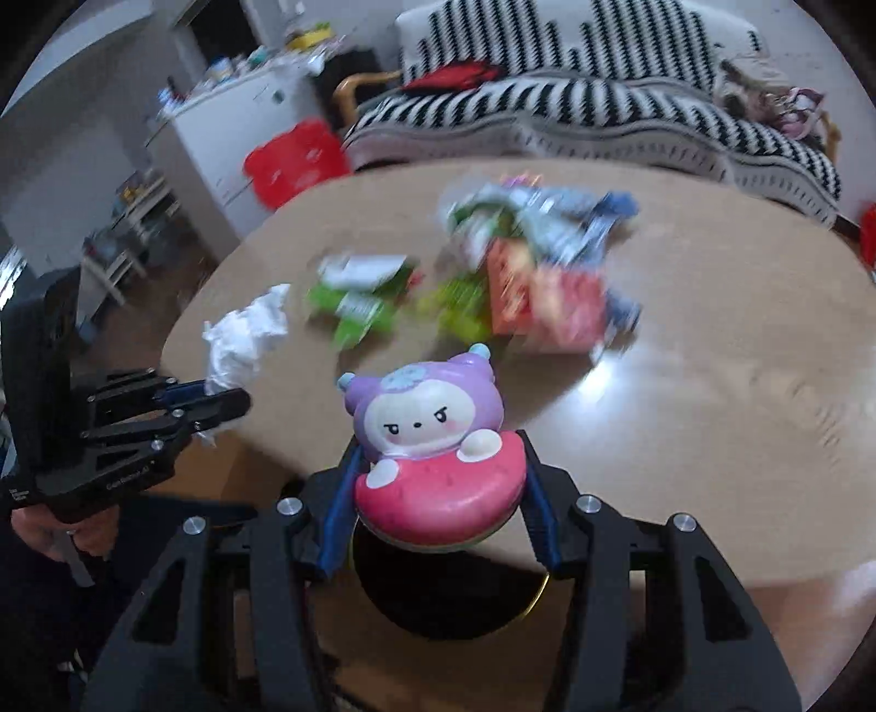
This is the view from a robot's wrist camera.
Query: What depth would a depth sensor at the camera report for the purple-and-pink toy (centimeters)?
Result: The purple-and-pink toy sits about 8.8 centimetres away.
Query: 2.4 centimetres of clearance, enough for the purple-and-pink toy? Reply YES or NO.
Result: NO
